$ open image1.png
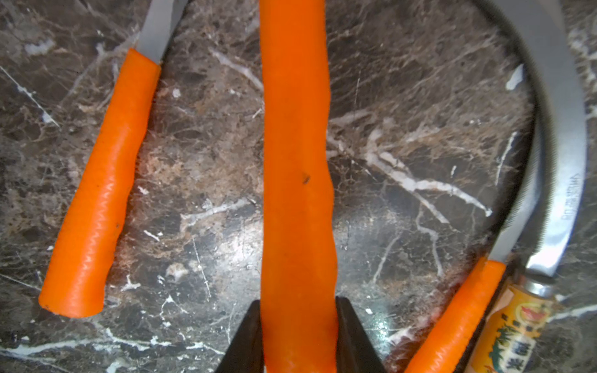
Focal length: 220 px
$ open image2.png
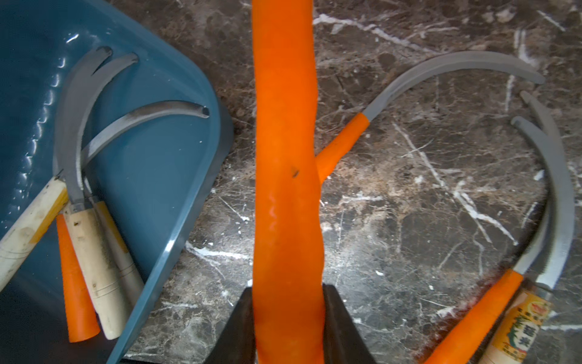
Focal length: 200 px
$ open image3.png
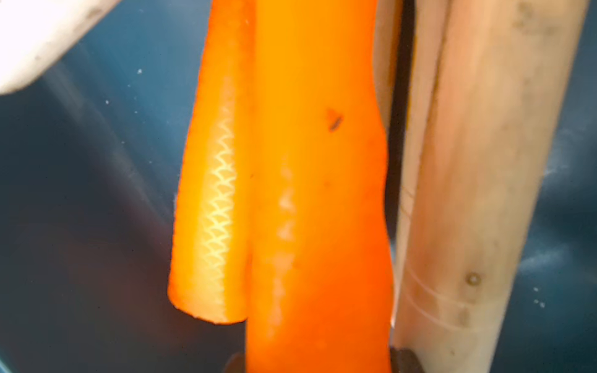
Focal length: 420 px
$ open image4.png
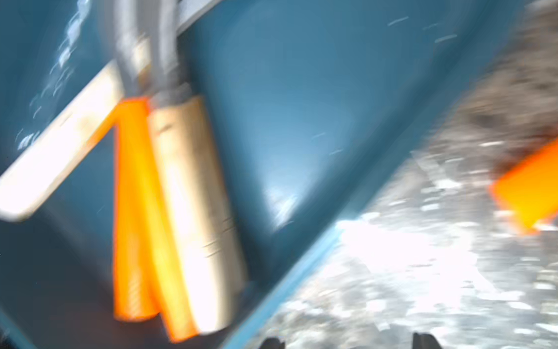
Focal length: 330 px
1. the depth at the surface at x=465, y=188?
7.2 inches
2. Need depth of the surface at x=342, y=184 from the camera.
8.1 inches
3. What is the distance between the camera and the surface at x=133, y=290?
10.6 inches
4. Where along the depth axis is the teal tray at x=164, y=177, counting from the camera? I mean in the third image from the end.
9.2 inches
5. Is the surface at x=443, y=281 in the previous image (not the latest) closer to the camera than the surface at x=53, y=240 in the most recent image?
yes
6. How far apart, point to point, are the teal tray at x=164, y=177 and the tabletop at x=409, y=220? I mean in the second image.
10.9 inches
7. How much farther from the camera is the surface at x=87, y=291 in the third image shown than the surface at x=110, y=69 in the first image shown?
1.4 inches
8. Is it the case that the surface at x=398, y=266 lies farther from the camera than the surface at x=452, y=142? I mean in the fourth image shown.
yes
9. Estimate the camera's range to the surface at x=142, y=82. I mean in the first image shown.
4.1 inches
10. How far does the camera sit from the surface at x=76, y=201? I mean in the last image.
12.2 inches
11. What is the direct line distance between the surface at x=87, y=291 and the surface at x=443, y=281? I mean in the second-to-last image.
4.6 inches
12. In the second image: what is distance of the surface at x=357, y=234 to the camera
8.9 inches
